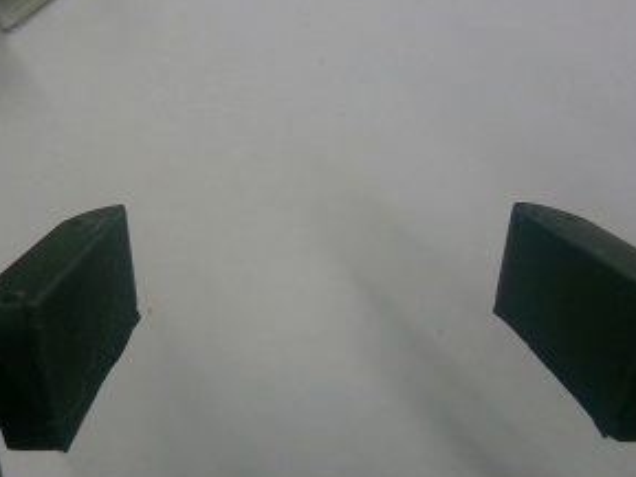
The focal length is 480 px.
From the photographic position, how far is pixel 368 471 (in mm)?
150

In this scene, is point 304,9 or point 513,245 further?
point 304,9

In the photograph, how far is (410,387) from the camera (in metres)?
0.158

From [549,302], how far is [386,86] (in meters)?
0.148

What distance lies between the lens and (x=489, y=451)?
0.482 ft

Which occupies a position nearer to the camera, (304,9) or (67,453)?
(67,453)

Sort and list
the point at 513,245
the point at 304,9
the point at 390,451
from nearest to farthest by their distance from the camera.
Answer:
the point at 513,245 < the point at 390,451 < the point at 304,9

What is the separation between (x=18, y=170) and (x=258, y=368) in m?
0.175

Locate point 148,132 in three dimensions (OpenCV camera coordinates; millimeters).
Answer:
(-84, -52, 231)

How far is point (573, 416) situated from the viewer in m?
0.147

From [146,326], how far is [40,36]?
0.218 meters

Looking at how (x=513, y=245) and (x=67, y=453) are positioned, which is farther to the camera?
(x=67, y=453)

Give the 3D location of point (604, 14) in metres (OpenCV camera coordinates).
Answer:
(0.117, -0.093, 0.205)

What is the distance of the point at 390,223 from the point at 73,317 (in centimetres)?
13.2

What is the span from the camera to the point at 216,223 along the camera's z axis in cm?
20.0

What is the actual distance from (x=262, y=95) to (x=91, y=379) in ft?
0.575

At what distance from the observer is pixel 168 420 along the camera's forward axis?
0.554 feet

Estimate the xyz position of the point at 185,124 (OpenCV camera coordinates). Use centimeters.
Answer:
(-6.4, -5.6, 22.9)

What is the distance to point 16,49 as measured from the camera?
0.287 m

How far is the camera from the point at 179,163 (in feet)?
0.718

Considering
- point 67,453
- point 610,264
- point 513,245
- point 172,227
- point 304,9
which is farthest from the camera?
point 304,9

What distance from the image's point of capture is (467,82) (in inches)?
8.10

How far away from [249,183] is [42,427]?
148 millimetres
